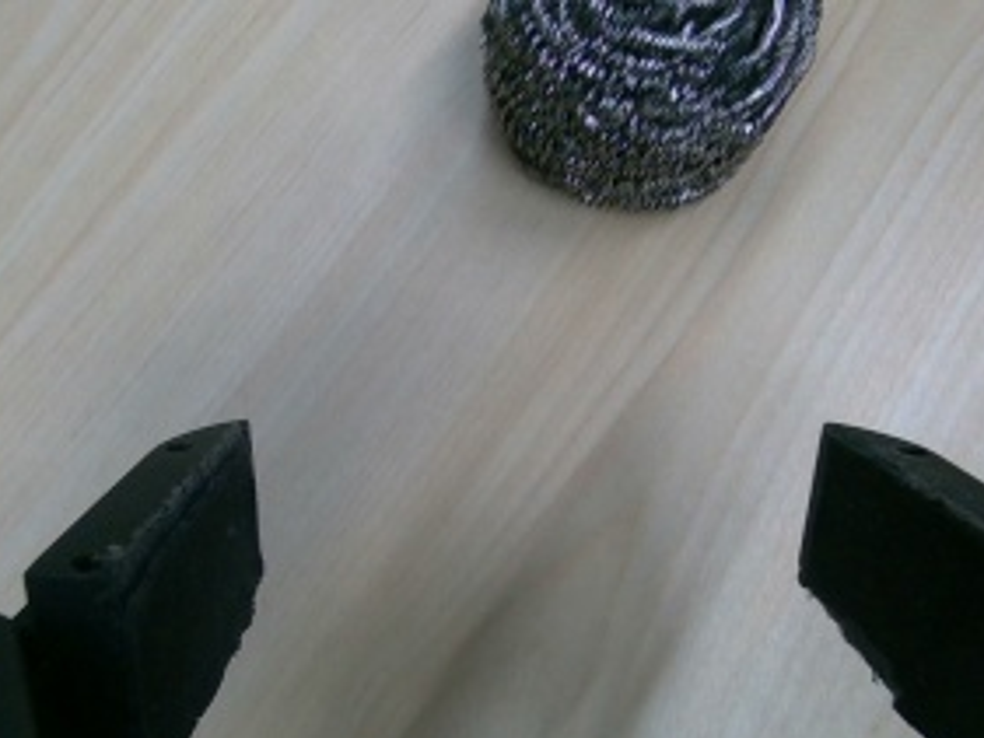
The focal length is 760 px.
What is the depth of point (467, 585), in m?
0.14
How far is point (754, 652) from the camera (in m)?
0.14
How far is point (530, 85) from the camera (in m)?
0.13
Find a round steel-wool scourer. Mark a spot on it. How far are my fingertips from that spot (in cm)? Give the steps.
Where the fingertips would meet: pixel (530, 470), depth ≈ 11.4 cm
Round steel-wool scourer: pixel (639, 85), depth ≈ 12.2 cm
Ahead = object depth - fingertip depth = 12.2 - 11.4 = 0.8 cm
Right of the fingertips ≈ 1.8 cm
Down from the fingertips ≈ -6.1 cm
Distance = √(ahead² + right² + down²) = √(0.8² + 1.8² + (-6.1)²) = 6.4 cm
